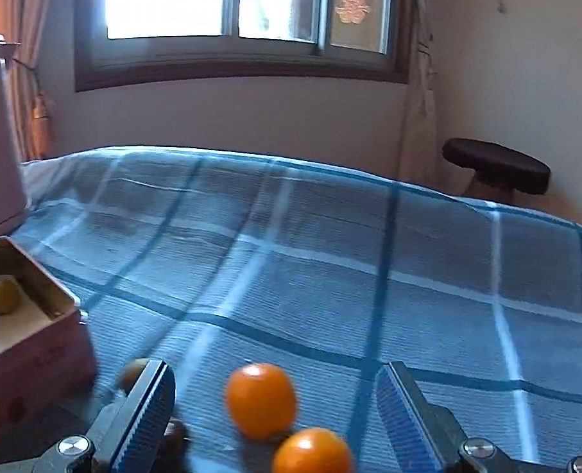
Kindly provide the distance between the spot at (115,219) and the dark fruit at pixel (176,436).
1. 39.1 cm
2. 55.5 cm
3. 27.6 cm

3. 27.6 cm

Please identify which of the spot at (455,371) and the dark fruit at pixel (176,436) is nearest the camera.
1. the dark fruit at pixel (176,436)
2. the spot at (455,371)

1. the dark fruit at pixel (176,436)

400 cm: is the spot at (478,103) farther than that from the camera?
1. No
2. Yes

1. No

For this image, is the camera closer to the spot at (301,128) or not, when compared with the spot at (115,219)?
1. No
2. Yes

1. No

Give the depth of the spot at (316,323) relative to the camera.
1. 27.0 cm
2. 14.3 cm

1. 27.0 cm

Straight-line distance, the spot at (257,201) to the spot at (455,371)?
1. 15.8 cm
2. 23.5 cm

2. 23.5 cm

